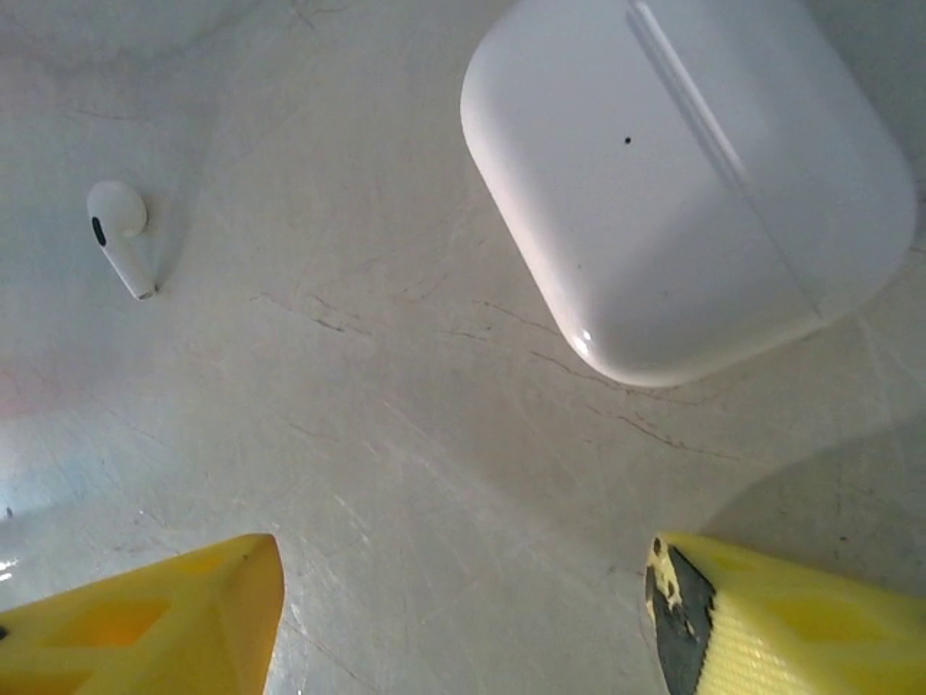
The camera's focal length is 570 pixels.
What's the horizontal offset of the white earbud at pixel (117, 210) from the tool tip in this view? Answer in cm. Just about 9.3 cm to the left.
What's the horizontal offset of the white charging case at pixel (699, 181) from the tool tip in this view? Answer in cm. Just about 2.6 cm to the right.
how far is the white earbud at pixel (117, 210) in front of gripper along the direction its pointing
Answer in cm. Around 8.5 cm to go.
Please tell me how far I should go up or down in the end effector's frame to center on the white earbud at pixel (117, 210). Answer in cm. Shift 3.9 cm up.
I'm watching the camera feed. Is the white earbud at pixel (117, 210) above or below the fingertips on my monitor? The white earbud at pixel (117, 210) appears above the fingertips in the shot.
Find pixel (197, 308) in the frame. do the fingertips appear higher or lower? In the frame, the fingertips appear lower than pixel (197, 308).
